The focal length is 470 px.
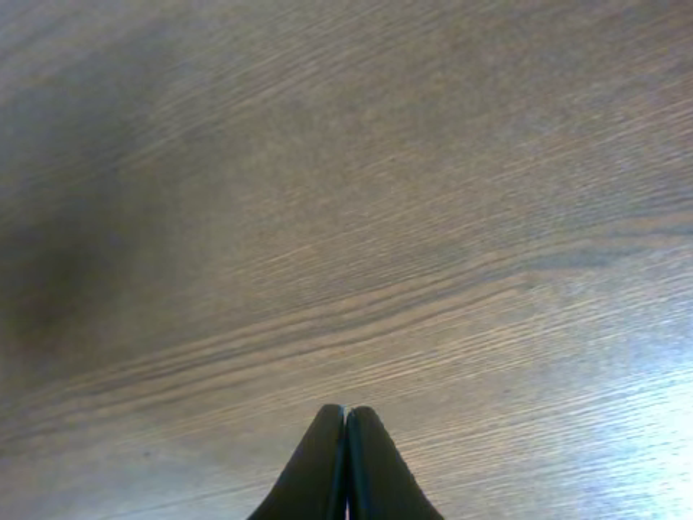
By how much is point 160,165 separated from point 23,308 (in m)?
0.163

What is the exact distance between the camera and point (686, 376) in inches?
10.04

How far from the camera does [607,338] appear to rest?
265 mm

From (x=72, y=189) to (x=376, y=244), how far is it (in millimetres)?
244

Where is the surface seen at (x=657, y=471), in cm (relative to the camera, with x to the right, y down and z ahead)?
(17.1, 11.7, 25.6)

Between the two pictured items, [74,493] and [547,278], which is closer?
[547,278]

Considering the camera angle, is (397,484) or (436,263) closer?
(397,484)

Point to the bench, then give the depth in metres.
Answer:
[350, 217], 0.305 metres

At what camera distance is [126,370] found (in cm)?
34.2

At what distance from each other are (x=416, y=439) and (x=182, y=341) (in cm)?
17.3

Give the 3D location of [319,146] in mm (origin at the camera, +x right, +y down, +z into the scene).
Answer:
(-18, -76, 312)

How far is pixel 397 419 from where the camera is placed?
0.292 meters

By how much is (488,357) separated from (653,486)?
0.360 ft

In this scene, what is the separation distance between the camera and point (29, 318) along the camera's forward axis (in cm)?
36.6

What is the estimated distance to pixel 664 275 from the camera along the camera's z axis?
259 millimetres

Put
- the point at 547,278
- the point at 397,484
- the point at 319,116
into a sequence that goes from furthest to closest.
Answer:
the point at 319,116 → the point at 547,278 → the point at 397,484

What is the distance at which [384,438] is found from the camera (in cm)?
7.6

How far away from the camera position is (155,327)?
0.337 meters
